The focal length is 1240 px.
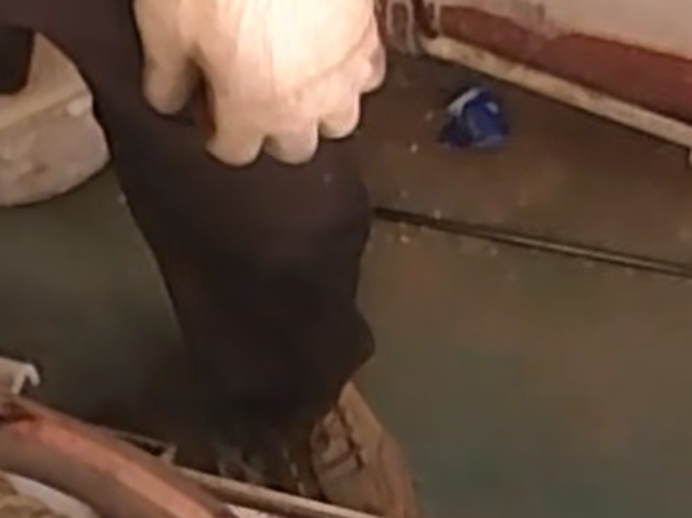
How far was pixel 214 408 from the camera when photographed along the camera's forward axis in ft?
3.76

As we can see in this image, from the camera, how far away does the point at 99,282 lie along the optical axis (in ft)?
4.22

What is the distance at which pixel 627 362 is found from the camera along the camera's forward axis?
123.5 centimetres

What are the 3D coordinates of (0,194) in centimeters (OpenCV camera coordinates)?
(-35.1, -6.4, 131.4)

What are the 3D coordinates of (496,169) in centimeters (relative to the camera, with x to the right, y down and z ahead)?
(15.8, -9.2, 129.4)

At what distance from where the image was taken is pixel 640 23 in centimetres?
121.3

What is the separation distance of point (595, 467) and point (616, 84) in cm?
38.7

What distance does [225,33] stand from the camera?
58.6 cm

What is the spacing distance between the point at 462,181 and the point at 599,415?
284 mm

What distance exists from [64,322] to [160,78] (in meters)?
0.68

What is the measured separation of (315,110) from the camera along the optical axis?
63.5 centimetres

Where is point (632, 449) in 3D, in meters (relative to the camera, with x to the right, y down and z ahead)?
(0.285, 0.189, 1.204)

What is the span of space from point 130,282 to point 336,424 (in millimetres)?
291

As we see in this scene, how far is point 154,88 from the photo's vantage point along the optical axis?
0.65 meters

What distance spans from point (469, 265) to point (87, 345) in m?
0.40

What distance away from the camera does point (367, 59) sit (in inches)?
25.44

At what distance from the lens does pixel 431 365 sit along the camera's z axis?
1.24 meters

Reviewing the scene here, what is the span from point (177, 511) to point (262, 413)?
1.587 feet
